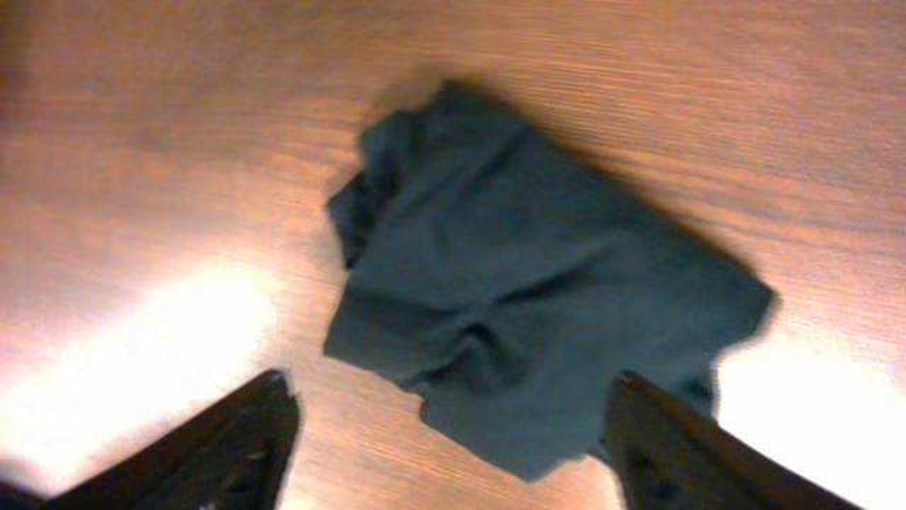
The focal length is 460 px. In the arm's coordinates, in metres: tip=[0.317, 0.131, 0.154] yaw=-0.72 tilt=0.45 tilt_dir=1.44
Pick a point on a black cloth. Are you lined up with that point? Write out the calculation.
Black cloth: pixel (530, 285)
Going straight down, the gripper lands at: (520, 311)
Offset right in the image ≈ 0.004 m
Offset up in the image ≈ 0.013 m
Image right, in the arm's axes = (cos(yaw), sin(yaw)) = (cos(-0.72), sin(-0.72)) = (0.752, -0.659)
Image up, in the arm's axes = (-sin(yaw), cos(yaw)) = (0.659, 0.752)
Move = offset right · image right + offset up · image up = 0.004 · (0.752, -0.659) + 0.013 · (0.659, 0.752) = (0.012, 0.007) m
Target = tip + move = (0.317, 0.131) + (0.012, 0.007) = (0.329, 0.138) m
Length of the move = √(0.012² + 0.007²) = 0.014 m
Lined up (within 0.02 m)? 0.014 < 0.02, so yes
